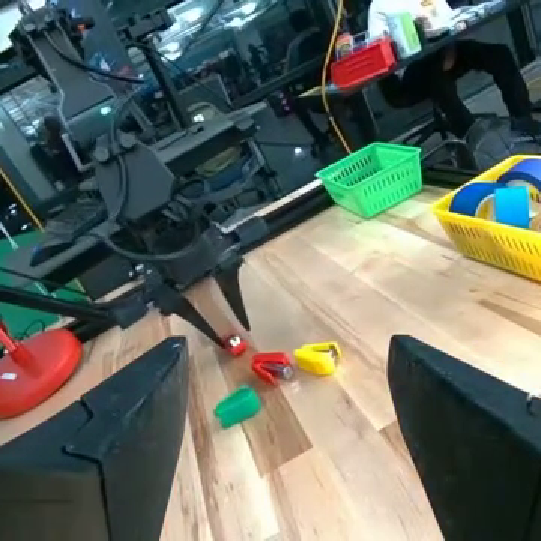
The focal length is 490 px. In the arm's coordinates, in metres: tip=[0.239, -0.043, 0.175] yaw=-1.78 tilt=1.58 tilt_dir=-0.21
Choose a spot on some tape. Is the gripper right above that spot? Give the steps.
Tape: pixel (513, 200)
Where the gripper would land: below the image
Offset right in the image: about 0.173 m
Offset up in the image: about 0.303 m
Image right, in the arm's axes = (cos(yaw), sin(yaw)) = (cos(-1.78), sin(-1.78)) = (-0.208, -0.978)
Image up, in the arm's axes = (-sin(yaw), cos(yaw)) = (0.978, -0.208)
Move = offset right * image right + offset up * image up = 0.173 * (-0.208, -0.978) + 0.303 * (0.978, -0.208) = (0.260, -0.232) m
Goal = tip + move = (0.239, -0.043) + (0.260, -0.232) = (0.499, -0.275) m
Distance to move = sqrt(0.260^2 + (-0.232)^2) = 0.348 m
Lined up (within 0.02 m)? 0.348 >= 0.02, so no
